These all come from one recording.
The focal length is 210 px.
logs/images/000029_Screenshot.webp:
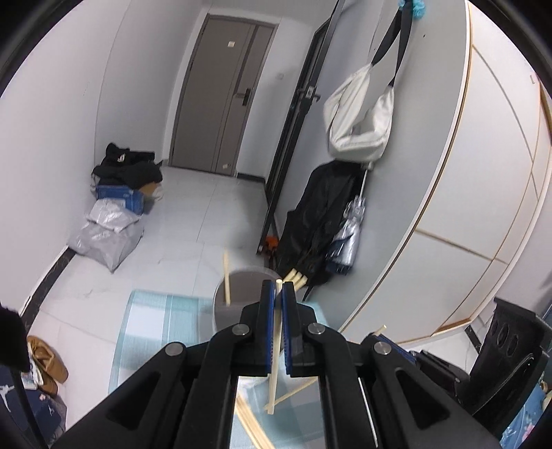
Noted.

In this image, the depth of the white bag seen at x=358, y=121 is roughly 51.0 centimeters.
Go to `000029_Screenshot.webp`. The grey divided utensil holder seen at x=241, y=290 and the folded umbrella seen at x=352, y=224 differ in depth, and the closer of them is the grey divided utensil holder.
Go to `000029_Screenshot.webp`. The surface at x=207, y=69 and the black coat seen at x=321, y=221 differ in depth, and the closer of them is the black coat seen at x=321, y=221.
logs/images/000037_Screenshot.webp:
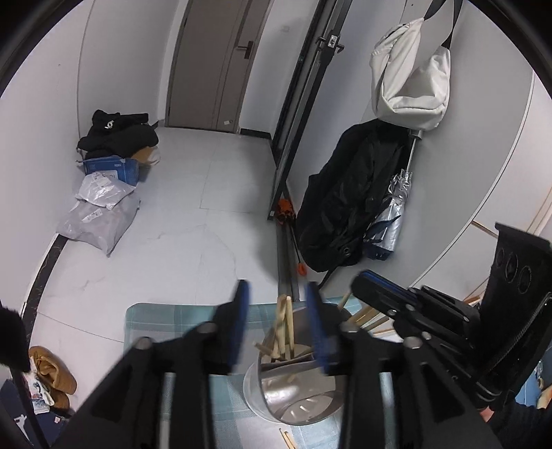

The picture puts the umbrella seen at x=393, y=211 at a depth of 42.6 centimeters.
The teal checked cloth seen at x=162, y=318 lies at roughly 29.1 centimeters from the camera.
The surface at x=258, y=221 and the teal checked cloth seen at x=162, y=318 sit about 93.5 centimeters from each other.
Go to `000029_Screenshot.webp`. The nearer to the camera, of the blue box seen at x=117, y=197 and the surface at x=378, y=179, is the surface at x=378, y=179.
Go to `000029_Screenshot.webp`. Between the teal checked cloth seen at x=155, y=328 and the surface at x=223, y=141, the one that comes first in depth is the teal checked cloth seen at x=155, y=328.
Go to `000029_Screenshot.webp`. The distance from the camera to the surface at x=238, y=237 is 146.6 centimeters.
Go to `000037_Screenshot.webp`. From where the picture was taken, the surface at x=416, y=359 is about 5.3 centimeters away.
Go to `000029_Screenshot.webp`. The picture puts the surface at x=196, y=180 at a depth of 216.3 centimeters.
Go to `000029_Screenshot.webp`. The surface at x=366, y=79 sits 44.3 centimeters from the camera.
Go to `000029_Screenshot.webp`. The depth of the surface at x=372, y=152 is 48.7 centimeters.
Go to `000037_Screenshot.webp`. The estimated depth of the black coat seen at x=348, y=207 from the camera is 47.4 centimeters.
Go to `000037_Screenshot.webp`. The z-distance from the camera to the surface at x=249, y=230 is 112.5 centimeters.
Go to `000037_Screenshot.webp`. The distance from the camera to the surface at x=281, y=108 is 206.2 centimeters.
